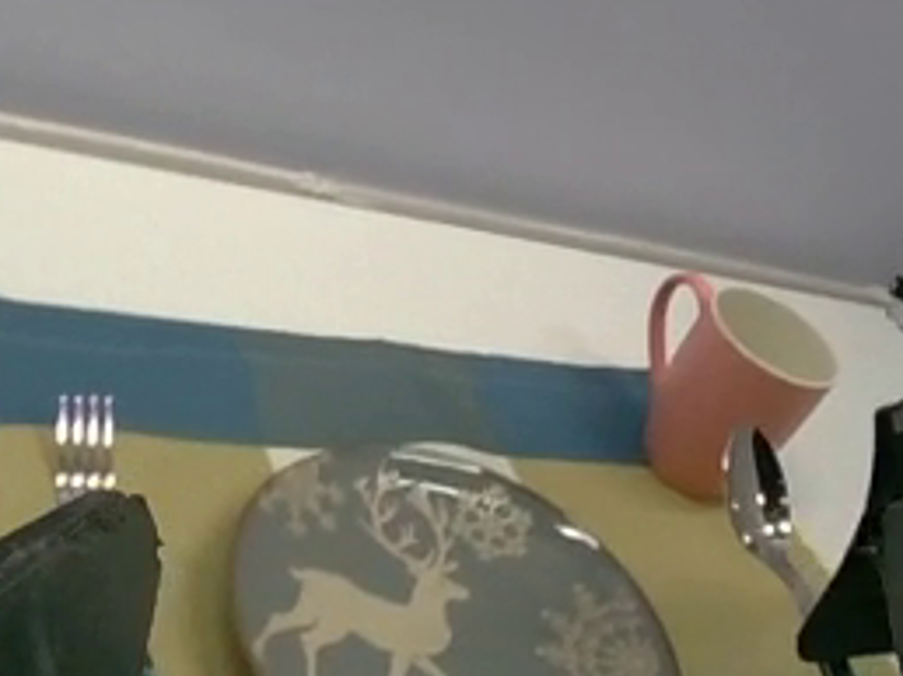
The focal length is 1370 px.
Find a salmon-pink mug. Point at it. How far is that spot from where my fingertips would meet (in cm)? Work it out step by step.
Where the fingertips would meet: at (519, 509), depth ~ 14.9 cm
Salmon-pink mug: at (729, 380), depth ~ 72.8 cm
Ahead = object depth - fingertip depth = 72.8 - 14.9 = 57.9 cm
Right of the fingertips ~ 8.9 cm
Down from the fingertips ~ -0.6 cm
Distance = sqrt(ahead**2 + right**2 + down**2) = sqrt(57.9**2 + 8.9**2 + (-0.6)**2) = 58.6 cm
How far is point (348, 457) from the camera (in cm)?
63.9
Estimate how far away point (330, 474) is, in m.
0.626
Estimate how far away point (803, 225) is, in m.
1.051
